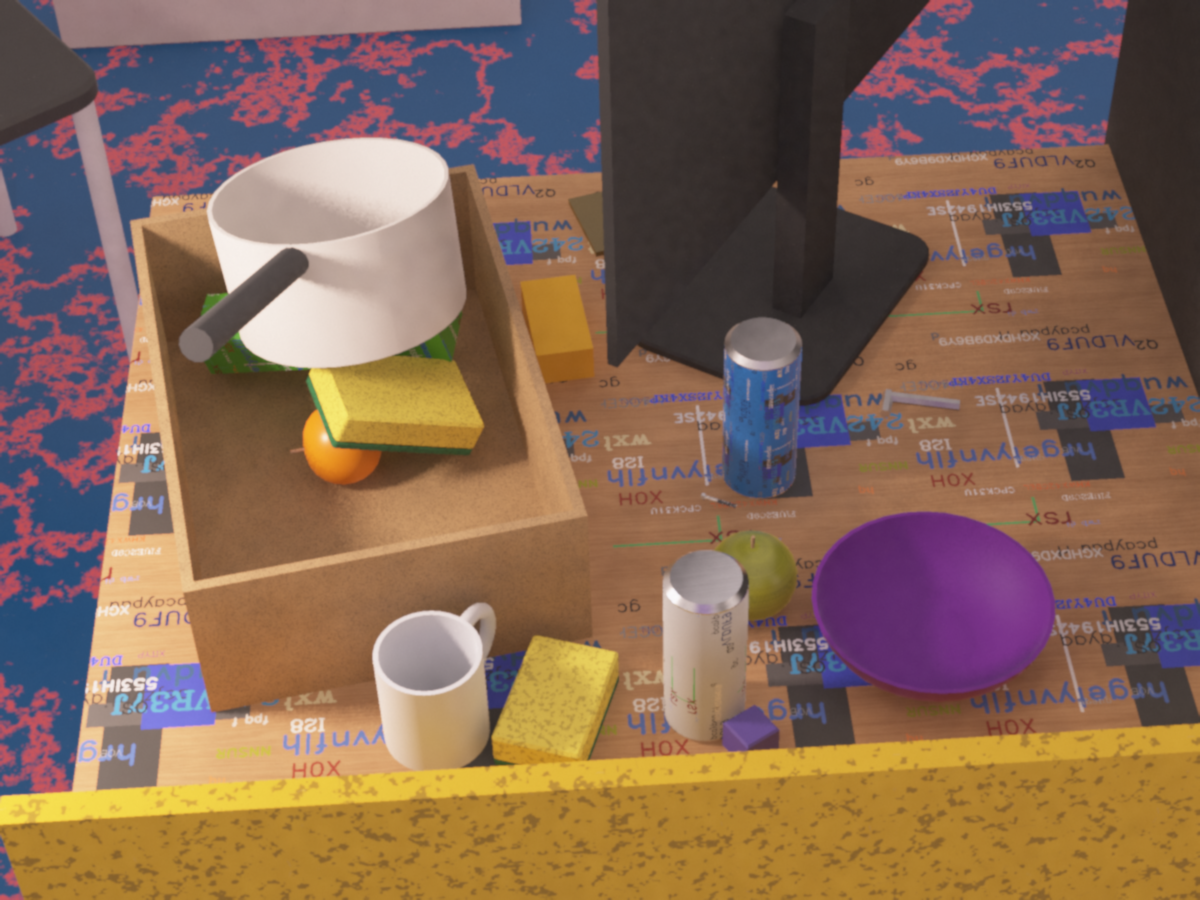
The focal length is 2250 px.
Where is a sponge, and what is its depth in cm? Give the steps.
Position in the image: (556, 704)
Edge pixels: (511, 692), (601, 725)
Apparent size = sqrt((601 - 511)^2 + (725 - 692)^2) = 96 px
Real size ≈ 6.2 cm
Distance from the camera = focal length * real size / apparent size = 2250 * 6.2 / 96 = 145.3 cm
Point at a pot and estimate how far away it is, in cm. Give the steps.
Position in the image: (339, 279)
Edge pixels: (222, 269), (457, 236)
Apparent size = sqrt((457 - 222)^2 + (269 - 236)^2) = 237 px
Real size ≈ 16.4 cm
Distance from the camera = focal length * real size / apparent size = 2250 * 16.4 / 237 = 155.7 cm
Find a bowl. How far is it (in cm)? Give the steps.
Position in the image: (933, 605)
Edge pixels: (813, 606), (1054, 606)
Apparent size = 1054 - 813 = 241 px
Real size ≈ 15.8 cm
Distance from the camera = focal length * real size / apparent size = 2250 * 15.8 / 241 = 147.5 cm
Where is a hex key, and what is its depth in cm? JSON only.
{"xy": [915, 401], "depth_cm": 167.9}
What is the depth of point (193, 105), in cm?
334.6
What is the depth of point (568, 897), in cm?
138.0
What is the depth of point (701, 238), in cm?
157.7
